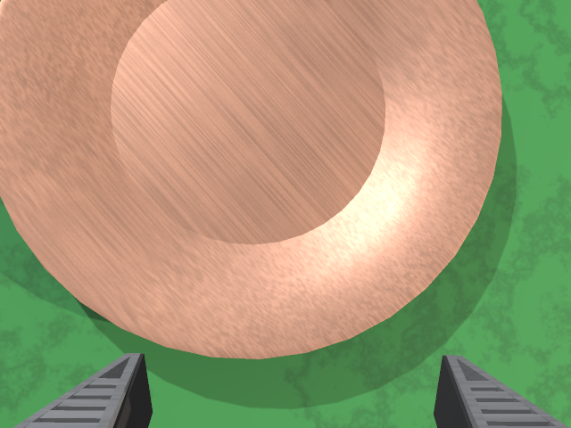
Which one are the fingertips closer to: pixel (420, 367) or pixel (254, 332)? Pixel (254, 332)
Compute the distance from the fingertips to the plate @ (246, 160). Roughly is fine. Spell it out. Thirteen centimetres
Determine the left-right offset of pixel (517, 95) from the fingertips. Roughly is fine. Spell it out. Right eleven centimetres
